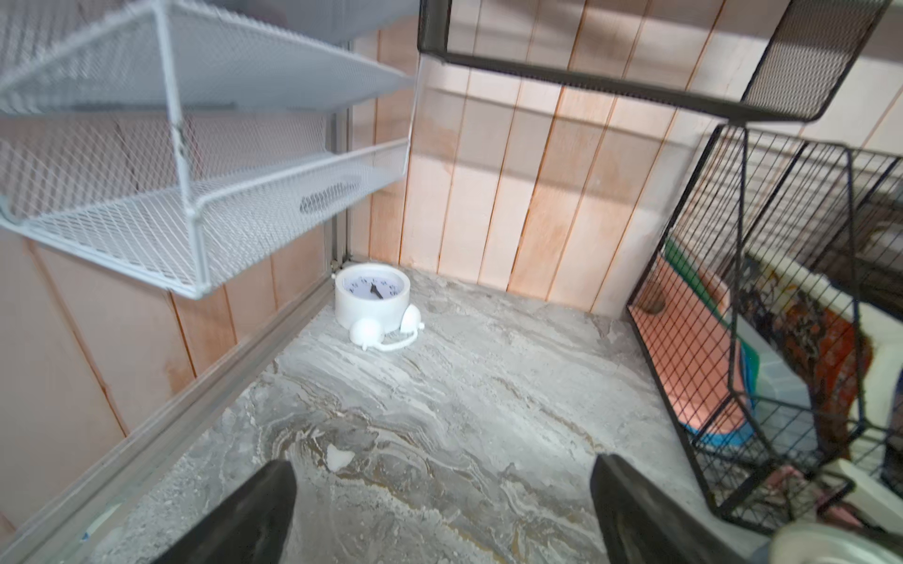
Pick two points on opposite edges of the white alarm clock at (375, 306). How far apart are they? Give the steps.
Physical size ≈ 8.5 cm
Opposite edges: (336, 319), (409, 296)
Size in the image = √((409 - 336)² + (319 - 296)²) = 77 px
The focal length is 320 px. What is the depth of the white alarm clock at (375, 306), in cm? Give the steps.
Depth = focal length · physical size / size in the image = 320 · 8.5 / 77 = 35.3 cm
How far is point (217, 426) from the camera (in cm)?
24.0
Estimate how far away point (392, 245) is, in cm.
52.8
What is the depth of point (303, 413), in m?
0.260
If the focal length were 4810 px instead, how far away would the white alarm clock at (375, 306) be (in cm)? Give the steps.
Depth = focal length · physical size / size in the image = 4810 · 8.5 / 77 = 531.0 cm
